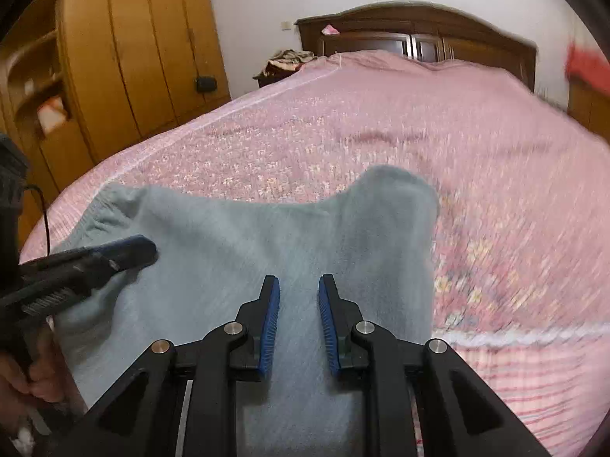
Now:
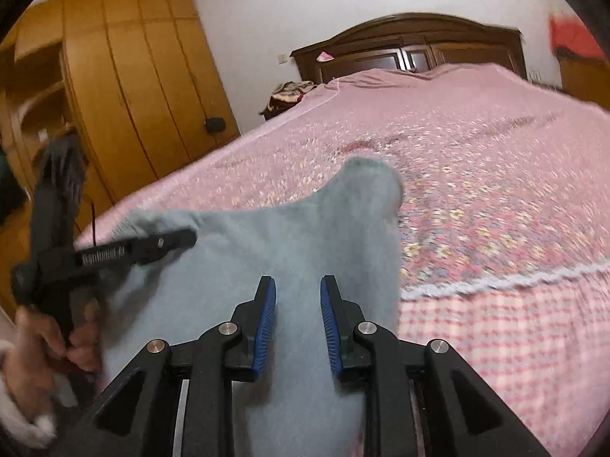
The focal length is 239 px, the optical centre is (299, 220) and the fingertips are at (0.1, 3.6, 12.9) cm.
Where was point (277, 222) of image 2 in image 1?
[286, 223]
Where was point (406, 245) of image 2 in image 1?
[436, 278]
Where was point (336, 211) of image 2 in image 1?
[362, 227]
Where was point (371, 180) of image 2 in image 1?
[408, 200]
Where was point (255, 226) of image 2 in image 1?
[257, 222]
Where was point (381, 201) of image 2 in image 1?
[417, 227]
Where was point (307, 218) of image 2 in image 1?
[324, 227]
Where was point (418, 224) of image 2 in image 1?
[446, 252]
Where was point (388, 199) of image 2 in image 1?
[429, 225]
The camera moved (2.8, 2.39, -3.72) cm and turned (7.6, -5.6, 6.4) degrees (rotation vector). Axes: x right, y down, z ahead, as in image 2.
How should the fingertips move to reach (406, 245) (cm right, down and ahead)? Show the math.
In image 1: (436, 278)
Lens distortion: too large to triangulate
Depth ≈ 13.9 cm
Right of the camera ≈ 6.8 cm
Down from the camera ≈ 1.5 cm
Offset = (right, down, depth) - fingertips = (6.8, 1.5, 13.9) - (0.1, 3.6, 12.9) = (6.7, -2.1, 1.0) cm
Would closing now pinch that exact spot? no
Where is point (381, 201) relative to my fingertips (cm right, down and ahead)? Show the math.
In image 1: (417, 227)
Lens distortion: too large to triangulate
Depth ≈ 15.4 cm
Right of the camera ≈ 5.5 cm
Down from the camera ≈ -1.3 cm
Offset = (right, down, depth) - fingertips = (5.5, -1.3, 15.4) - (0.1, 3.6, 12.9) = (5.4, -4.9, 2.5) cm
Would closing now pinch that exact spot? no
